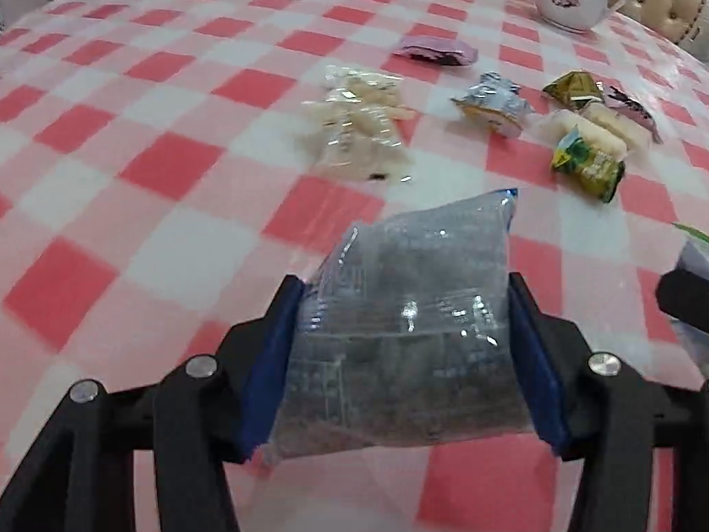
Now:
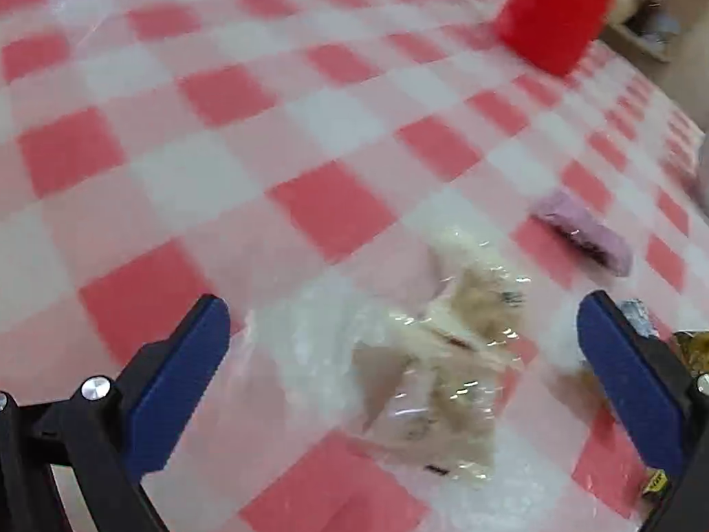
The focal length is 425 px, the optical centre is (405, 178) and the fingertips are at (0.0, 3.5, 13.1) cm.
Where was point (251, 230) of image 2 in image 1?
[209, 111]
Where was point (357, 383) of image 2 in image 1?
[304, 149]
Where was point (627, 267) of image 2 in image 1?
[474, 56]
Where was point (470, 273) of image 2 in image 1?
[352, 78]
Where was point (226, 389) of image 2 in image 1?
[226, 178]
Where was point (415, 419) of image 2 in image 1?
[340, 136]
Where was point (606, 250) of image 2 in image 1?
[452, 52]
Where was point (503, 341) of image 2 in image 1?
[389, 104]
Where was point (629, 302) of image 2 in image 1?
[485, 74]
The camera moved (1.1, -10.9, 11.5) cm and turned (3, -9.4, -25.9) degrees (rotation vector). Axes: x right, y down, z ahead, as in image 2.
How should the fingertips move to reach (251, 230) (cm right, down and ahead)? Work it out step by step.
In image 1: (209, 111)
Lens distortion: too large to triangulate
Estimated depth ≈ 20.0 cm
Right of the camera ≈ -7.6 cm
Down from the camera ≈ 2.6 cm
Offset = (right, down, depth) − fingertips = (-7.6, 2.6, 20.0) − (0.0, 3.5, 13.1) = (-7.6, -0.9, 6.9) cm
Between the fingers? no
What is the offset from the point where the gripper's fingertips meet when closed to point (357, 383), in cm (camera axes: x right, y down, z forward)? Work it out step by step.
In image 1: (304, 149)
Lens distortion: too large to triangulate
Estimated depth ≈ 16.8 cm
Right of the camera ≈ -2.0 cm
Down from the camera ≈ 8.9 cm
Offset = (right, down, depth) − fingertips = (-2.0, 8.9, 16.8) − (0.0, 3.5, 13.1) = (-2.0, 5.4, 3.7) cm
Between the fingers? no
